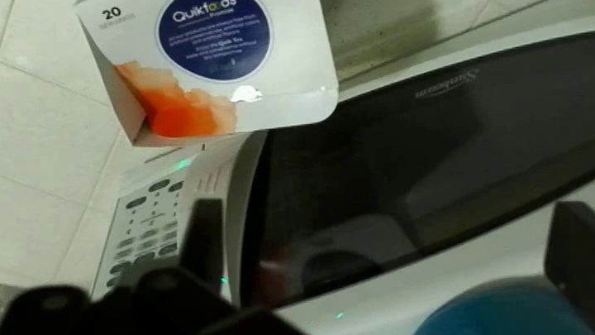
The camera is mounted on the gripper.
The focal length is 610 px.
How far from the point at (494, 261) is the point at (566, 160)?
A: 2 centimeters
B: 3 centimeters
C: 9 centimeters
D: 5 centimeters
C
When you look at this photo, can you tell me which of the two, the point at (494, 261) or the point at (366, 260), is positioned farther away from the camera that took it?
A: the point at (366, 260)
B: the point at (494, 261)
A
does the point at (525, 7) sit closer to the lens than the point at (566, 160) does
A: No
B: Yes
A
How far back from the lens is the point at (213, 75)?
A: 37 centimeters
B: 23 centimeters
C: 61 centimeters
A
How far away from the viewer does the point at (545, 185) sit?
A: 32 centimeters
B: 19 centimeters
C: 12 centimeters
D: 54 centimeters
A
Estimate the distance between the camera and the point at (536, 168).
A: 35 centimeters
B: 49 centimeters
C: 18 centimeters
D: 25 centimeters
A
